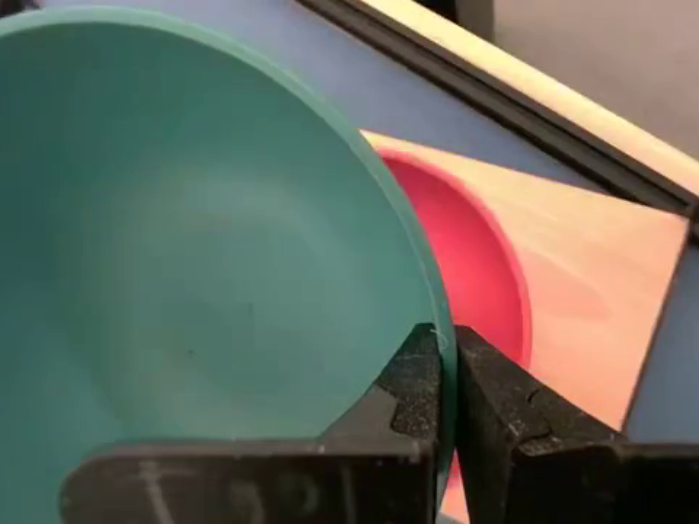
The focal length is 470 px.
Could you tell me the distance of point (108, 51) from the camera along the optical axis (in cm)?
10.4

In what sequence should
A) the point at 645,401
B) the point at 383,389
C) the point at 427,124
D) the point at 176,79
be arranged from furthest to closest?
the point at 427,124, the point at 645,401, the point at 176,79, the point at 383,389

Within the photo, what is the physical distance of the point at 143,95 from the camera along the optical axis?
0.370ft

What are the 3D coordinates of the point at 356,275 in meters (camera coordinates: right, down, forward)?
(0.002, 0.003, 0.119)

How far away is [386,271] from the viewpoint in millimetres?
112

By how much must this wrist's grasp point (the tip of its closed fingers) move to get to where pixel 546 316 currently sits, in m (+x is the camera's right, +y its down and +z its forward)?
(0.085, 0.011, 0.139)

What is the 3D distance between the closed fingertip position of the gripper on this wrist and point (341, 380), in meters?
0.035

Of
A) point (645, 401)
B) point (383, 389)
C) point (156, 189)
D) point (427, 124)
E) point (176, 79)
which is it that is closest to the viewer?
point (383, 389)

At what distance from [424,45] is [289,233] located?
24.8cm

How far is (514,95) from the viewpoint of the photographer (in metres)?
0.288

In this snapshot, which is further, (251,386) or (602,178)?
(602,178)

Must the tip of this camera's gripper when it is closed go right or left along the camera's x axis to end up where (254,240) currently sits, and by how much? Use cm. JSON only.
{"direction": "left", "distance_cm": 4.7}

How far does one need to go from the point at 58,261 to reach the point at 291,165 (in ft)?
0.252

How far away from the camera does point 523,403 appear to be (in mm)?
65

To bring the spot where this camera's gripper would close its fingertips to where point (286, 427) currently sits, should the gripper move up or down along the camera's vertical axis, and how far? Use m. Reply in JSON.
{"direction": "down", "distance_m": 0.029}

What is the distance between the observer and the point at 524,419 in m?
0.060

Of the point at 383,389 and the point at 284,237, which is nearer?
the point at 383,389

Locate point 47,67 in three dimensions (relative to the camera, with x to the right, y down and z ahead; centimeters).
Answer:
(-6.5, -4.2, 10.8)

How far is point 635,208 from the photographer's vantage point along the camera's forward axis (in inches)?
9.25

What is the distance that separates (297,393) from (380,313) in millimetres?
38

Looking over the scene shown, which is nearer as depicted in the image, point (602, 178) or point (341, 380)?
point (341, 380)

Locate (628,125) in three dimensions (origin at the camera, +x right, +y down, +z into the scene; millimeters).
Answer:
(170, -83, 270)

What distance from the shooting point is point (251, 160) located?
0.119 metres

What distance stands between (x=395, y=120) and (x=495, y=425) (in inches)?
11.71

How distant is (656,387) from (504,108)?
193 millimetres

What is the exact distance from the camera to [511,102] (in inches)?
11.42
